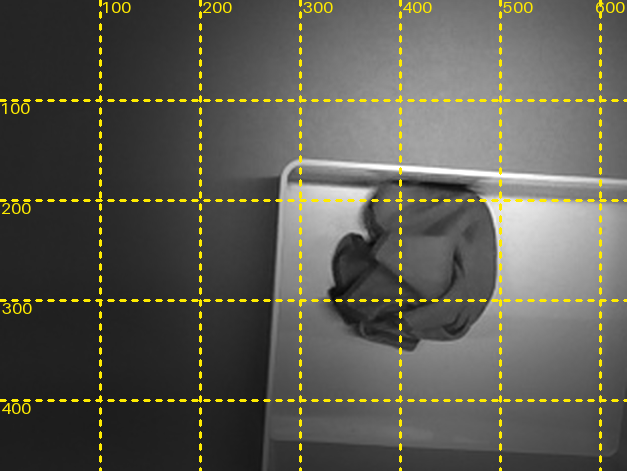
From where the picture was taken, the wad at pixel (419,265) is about sixty-two centimetres away.
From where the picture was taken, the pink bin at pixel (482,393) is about sixty-eight centimetres away.
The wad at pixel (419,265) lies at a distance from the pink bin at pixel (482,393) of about fourteen centimetres.
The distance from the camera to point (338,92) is sixty-five centimetres.
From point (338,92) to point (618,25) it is twenty-three centimetres.
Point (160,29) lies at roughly sixty-two centimetres from the camera.
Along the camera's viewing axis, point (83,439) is sixty-four centimetres out.
